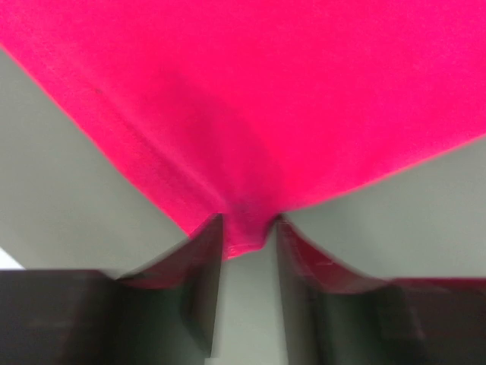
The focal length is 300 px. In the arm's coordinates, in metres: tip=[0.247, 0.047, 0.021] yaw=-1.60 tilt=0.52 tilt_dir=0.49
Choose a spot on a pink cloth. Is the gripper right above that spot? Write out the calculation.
Pink cloth: at (248, 110)
Spot straight below the gripper: (251, 215)
Gap right in the image ≈ -0.001 m
Gap up in the image ≈ 0.053 m
Image right, in the arm's axes = (cos(yaw), sin(yaw)) = (cos(-1.60), sin(-1.60)) = (-0.029, -1.000)
Image up, in the arm's axes = (-sin(yaw), cos(yaw)) = (1.000, -0.029)
Move = gap right × image right + gap up × image up = -0.001 × (-0.029, -1.000) + 0.053 × (1.000, -0.029) = (0.053, -0.001) m
New position = tip + move = (0.247, 0.047) + (0.053, -0.001) = (0.300, 0.046) m
Distance to move = √(0.053² + (-0.001)²) = 0.053 m
Lined up (within 0.02 m)? 0.053 ≥ 0.02, so no
